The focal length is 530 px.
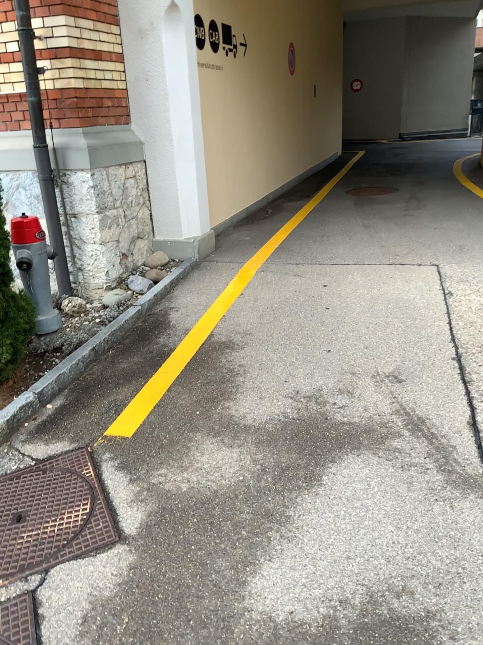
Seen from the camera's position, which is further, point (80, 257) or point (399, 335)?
point (80, 257)

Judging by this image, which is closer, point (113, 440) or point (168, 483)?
point (168, 483)

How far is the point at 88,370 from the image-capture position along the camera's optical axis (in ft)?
11.0

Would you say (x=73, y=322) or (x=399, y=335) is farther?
(x=73, y=322)

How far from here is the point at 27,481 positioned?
96.1 inches

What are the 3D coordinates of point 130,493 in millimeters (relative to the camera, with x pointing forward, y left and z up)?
(2289, 470, -764)

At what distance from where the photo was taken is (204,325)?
3.85 metres

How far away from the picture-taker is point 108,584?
1.87 m

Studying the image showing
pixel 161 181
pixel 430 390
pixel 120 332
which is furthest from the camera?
pixel 161 181

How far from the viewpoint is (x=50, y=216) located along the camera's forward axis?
4.29 meters

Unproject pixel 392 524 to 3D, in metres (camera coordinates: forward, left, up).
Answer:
(2.01, -0.57, -0.78)

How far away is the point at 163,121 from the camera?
15.6 ft

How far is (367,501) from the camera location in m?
2.12

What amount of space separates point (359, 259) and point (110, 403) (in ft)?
9.23

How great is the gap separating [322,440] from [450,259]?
2.86 metres

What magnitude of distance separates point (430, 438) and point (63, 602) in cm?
166

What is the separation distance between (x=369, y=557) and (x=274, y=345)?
174 cm

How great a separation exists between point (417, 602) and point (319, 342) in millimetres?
1900

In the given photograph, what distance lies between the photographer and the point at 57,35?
13.2ft

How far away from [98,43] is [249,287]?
230 cm

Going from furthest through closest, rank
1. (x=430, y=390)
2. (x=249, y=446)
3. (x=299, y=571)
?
1. (x=430, y=390)
2. (x=249, y=446)
3. (x=299, y=571)

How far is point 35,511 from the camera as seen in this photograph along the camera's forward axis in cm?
225

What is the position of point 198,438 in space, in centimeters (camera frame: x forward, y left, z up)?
(262, 20, -60)
